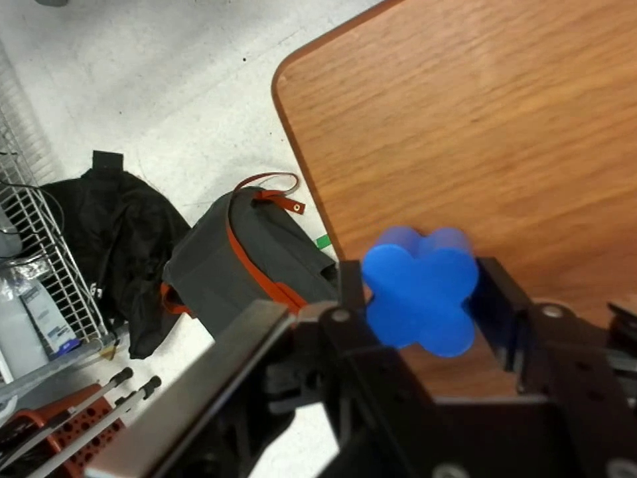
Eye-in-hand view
In this picture, how far from the camera is the point at x=343, y=187 (inches)?
Answer:
I'd estimate 8.4 in.
Order the point at x=541, y=132 and the point at x=254, y=363 by distance to the camera: which is closest?
Answer:
Should be the point at x=254, y=363.
Estimate how far from the lens the point at x=616, y=427 is. In inches, please.
Answer:
Maybe 3.0 in.
The point at x=288, y=191 — depth (inches)?
Answer:
38.7 in.
From this vantage point, how far off is the point at x=526, y=180 (inches)?
Answer:
Maybe 7.4 in.
From the camera, how far is the point at x=82, y=368 (inches)?
Answer:
Depth: 47.0 in.
